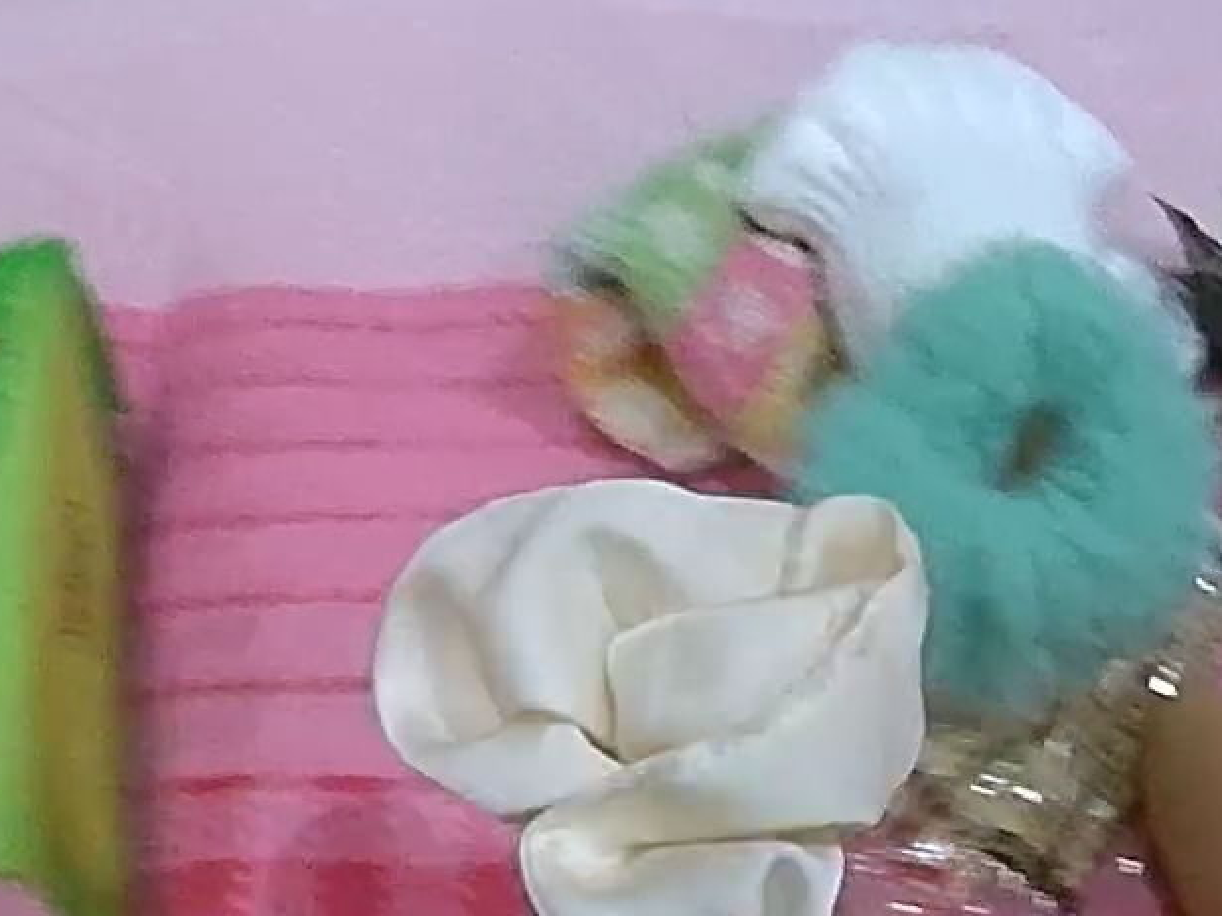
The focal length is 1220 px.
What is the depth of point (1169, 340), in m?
0.213
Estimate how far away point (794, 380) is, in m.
0.236
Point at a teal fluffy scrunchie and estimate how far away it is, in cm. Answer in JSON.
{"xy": [1031, 415], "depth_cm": 20.5}
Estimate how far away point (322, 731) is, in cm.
21.8
